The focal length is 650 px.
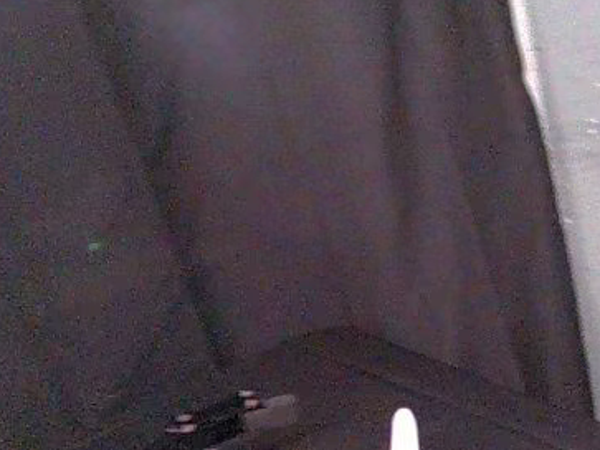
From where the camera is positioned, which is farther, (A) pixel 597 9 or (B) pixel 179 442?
(A) pixel 597 9

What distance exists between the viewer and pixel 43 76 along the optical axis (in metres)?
0.726

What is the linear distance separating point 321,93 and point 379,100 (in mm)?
74

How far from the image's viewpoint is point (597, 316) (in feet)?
2.767

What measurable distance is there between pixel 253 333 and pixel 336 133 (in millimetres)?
280

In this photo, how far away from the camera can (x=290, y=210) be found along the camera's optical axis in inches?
33.09

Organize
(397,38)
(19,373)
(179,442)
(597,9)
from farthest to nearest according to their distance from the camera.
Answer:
(397,38) → (19,373) → (597,9) → (179,442)

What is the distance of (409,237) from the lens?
864 mm

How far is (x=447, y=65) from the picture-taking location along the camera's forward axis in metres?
0.813

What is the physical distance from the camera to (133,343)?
80.1 cm

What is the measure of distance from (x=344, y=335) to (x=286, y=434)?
23.3 cm

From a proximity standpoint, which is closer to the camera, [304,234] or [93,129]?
[93,129]

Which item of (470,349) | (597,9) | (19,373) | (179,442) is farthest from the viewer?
(470,349)

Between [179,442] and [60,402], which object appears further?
[60,402]

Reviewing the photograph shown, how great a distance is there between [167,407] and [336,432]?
0.820 ft

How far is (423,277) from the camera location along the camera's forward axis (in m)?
0.872

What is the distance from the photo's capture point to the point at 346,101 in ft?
2.701

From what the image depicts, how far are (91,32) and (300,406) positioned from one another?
0.460 m

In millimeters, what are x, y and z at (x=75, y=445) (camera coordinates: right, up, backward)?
(-255, -253, -759)

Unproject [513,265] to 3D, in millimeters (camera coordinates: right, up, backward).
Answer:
(286, -54, -849)

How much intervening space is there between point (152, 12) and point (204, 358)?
0.417 m

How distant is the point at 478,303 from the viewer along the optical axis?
878 millimetres

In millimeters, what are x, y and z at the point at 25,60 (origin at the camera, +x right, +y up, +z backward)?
(-285, 172, -717)
